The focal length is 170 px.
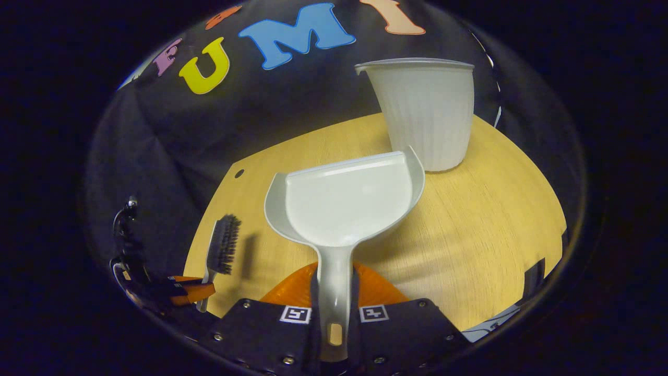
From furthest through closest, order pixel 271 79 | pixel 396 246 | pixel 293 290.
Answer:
pixel 271 79
pixel 396 246
pixel 293 290

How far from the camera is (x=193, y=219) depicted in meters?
0.705

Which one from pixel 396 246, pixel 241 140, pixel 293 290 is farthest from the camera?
pixel 241 140

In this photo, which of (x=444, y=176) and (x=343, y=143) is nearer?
(x=444, y=176)

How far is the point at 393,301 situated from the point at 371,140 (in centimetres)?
45.0

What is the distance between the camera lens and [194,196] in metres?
0.712

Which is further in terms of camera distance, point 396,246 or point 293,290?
point 396,246

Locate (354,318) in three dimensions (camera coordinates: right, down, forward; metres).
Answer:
(0.010, 0.074, 0.063)

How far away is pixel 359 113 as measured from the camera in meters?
0.557

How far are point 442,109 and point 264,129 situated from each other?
0.631 metres

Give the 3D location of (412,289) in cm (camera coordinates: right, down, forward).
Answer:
(10.3, 14.9, 17.1)

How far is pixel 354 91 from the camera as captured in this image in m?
0.488

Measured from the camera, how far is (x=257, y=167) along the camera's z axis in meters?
0.566

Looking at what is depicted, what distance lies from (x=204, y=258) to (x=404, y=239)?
506mm

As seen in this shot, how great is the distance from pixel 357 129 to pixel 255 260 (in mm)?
511

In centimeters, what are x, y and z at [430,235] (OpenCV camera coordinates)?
(14.6, 7.6, 21.7)

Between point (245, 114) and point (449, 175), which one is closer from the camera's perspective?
point (449, 175)

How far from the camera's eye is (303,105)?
0.531 metres

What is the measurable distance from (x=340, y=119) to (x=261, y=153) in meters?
0.370

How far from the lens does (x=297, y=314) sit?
0.062 meters

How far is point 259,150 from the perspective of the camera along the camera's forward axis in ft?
2.184

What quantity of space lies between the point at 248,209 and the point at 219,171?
0.502m

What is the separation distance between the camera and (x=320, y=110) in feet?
1.801
